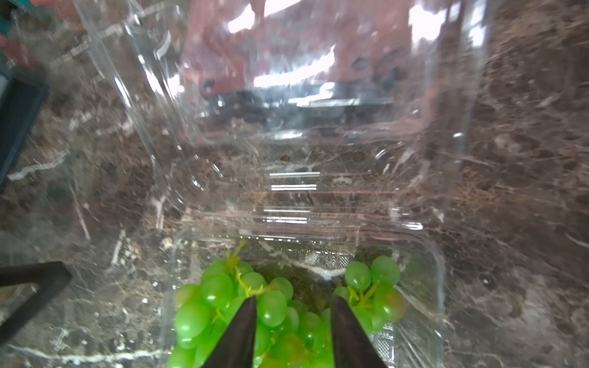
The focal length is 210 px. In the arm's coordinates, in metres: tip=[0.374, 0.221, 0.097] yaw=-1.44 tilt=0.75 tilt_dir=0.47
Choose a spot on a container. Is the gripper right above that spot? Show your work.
Container: pixel (322, 160)
Going straight down, the gripper lands at: (321, 278)
Offset right in the picture: about 0.004 m
Offset up in the picture: about 0.094 m
Picture right, in the arm's axes = (cos(yaw), sin(yaw)) = (cos(-1.44), sin(-1.44)) = (0.130, -0.991)
Picture up, in the arm's axes = (-sin(yaw), cos(yaw)) = (0.991, 0.130)
Move = offset right * picture right + offset up * picture up = 0.004 * (0.130, -0.991) + 0.094 * (0.991, 0.130) = (0.094, 0.008) m
New position = tip + move = (0.374, 0.221) + (0.094, 0.008) = (0.468, 0.229) m
Length of the move = sqrt(0.094^2 + 0.008^2) = 0.094 m
Lined up (within 0.02 m)? 0.094 >= 0.02, so no
